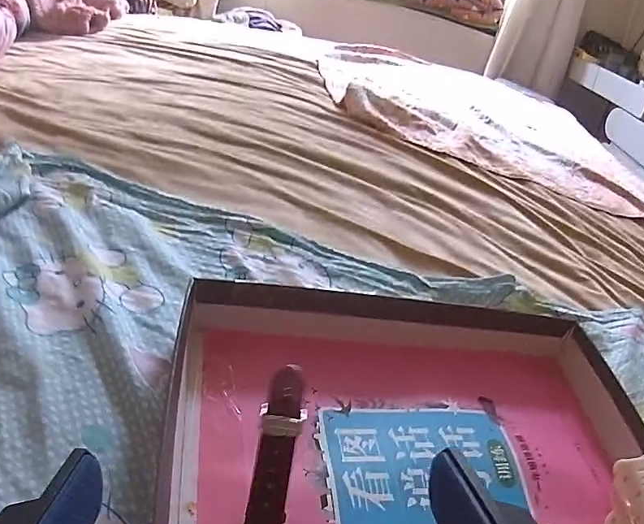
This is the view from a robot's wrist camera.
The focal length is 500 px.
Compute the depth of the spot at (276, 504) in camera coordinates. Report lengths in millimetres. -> Measured from the camera, the spot at (276, 504) is 169 mm away.
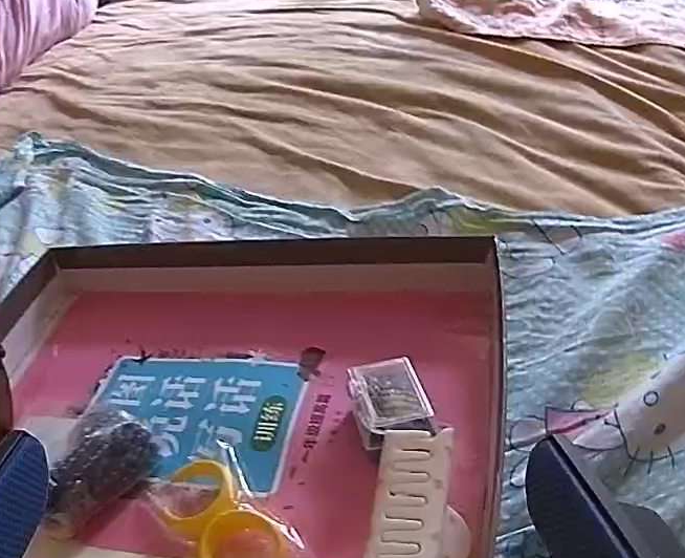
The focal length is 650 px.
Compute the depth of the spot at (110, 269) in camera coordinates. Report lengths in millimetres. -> Measured from the camera, the spot at (110, 269) is 417 mm away.
